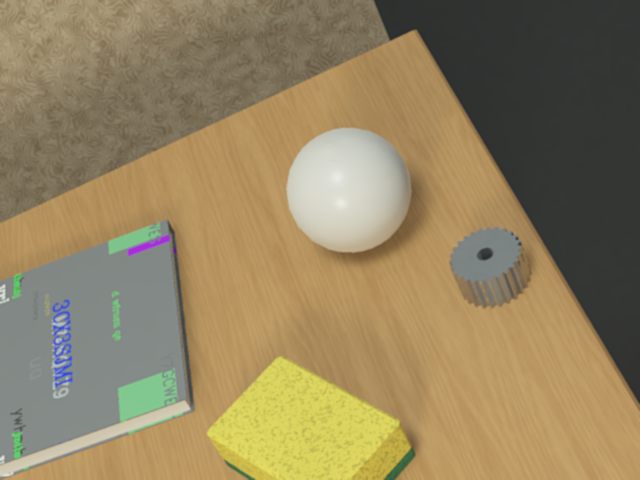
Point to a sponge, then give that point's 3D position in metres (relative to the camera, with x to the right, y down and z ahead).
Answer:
[308,431], at (-0.005, 0.091, 0.762)

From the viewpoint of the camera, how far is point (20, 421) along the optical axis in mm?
859

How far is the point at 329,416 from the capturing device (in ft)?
2.506

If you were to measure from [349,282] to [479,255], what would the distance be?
0.080 m

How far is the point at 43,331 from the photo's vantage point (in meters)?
0.903

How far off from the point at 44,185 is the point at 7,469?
614 millimetres

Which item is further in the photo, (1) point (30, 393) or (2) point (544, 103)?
(2) point (544, 103)

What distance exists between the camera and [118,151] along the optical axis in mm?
1431

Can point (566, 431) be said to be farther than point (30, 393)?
No

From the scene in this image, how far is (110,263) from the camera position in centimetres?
92.4

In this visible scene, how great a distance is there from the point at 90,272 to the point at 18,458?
0.129m

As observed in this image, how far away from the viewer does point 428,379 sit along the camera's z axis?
0.798 meters

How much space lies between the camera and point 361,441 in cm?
74.7

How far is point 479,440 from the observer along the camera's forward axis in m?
0.761

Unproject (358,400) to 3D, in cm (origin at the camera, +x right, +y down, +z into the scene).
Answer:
(1.8, 7.6, 76.5)

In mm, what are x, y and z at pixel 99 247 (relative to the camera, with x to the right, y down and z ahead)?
(-128, 4, 937)

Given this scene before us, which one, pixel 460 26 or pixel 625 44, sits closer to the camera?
pixel 625 44

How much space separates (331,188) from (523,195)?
108.2 centimetres
